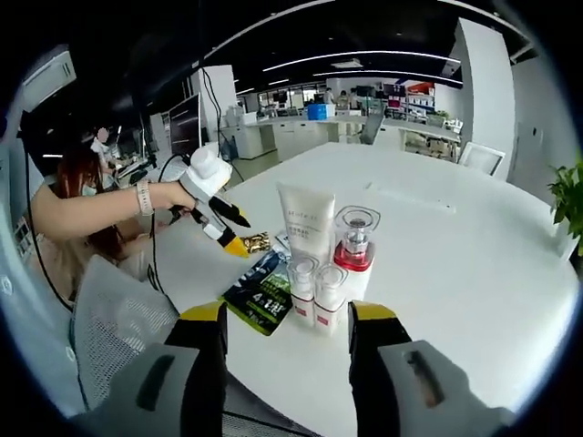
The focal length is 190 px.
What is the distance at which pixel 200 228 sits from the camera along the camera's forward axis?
49.0cm

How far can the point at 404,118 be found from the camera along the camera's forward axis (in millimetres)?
3551

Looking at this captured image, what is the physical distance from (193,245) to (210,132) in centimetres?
394.5

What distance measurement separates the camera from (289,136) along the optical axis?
113.15 inches

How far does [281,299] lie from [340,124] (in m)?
3.034

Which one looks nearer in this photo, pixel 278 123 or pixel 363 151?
pixel 363 151

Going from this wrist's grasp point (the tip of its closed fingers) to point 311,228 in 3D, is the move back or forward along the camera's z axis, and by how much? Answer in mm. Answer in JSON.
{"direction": "forward", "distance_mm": 54}

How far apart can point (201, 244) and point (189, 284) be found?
4.95 inches

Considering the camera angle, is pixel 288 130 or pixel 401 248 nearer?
pixel 401 248

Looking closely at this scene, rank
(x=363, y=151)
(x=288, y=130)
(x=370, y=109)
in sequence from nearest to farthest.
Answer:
(x=363, y=151) < (x=288, y=130) < (x=370, y=109)

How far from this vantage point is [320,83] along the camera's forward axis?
4577mm

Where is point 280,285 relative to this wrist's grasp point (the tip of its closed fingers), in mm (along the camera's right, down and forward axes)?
(-27, 55, 175)

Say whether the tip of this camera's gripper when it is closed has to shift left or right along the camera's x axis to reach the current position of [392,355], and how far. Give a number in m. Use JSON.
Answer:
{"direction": "right", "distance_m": 0.027}

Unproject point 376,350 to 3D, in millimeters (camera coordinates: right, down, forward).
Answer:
(34, 52, 56)

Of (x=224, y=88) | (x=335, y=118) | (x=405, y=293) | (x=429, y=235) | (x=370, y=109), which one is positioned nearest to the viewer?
(x=405, y=293)

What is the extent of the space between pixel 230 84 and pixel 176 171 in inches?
165.15

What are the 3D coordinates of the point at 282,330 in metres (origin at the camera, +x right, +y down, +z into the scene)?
(-0.009, 0.156, 0.236)

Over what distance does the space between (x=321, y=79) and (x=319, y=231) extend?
19.823 feet

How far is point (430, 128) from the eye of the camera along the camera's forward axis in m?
1.956

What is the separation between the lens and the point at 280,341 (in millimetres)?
220

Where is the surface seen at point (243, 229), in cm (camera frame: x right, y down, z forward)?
(-11.1, 2.8, 45.7)

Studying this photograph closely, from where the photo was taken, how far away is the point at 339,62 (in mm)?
3979

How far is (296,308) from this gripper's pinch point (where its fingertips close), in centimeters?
9.9

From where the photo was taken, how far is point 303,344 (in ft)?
0.699

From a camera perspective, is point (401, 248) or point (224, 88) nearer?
point (401, 248)

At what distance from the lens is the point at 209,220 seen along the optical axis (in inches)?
11.80

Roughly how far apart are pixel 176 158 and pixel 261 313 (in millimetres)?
767
